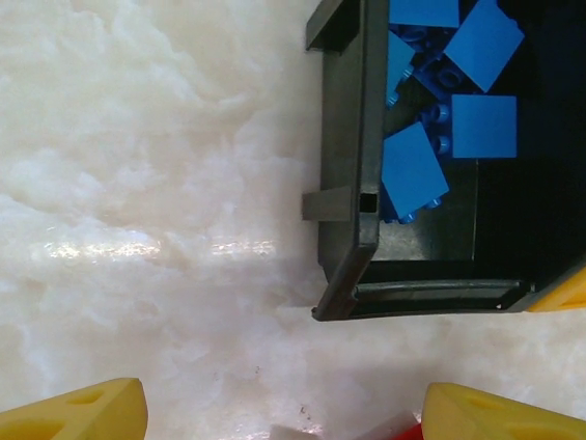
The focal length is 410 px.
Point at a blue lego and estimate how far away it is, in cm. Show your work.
Pixel: (416, 186)
Opposite edges: (389, 138), (418, 209)
Span in the image = √((418 - 389)² + (209 - 138)²) = 77 px
True span ≈ 3.8 cm
Distance = focal length × true span / span in the image = 410 × 3.8 / 77 = 20.2 cm
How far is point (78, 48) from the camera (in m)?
0.19
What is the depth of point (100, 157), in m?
0.20
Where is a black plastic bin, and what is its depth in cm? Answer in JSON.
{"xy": [522, 222], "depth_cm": 21.3}
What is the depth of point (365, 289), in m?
0.19
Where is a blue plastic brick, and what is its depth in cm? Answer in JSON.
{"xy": [487, 38], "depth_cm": 20.4}
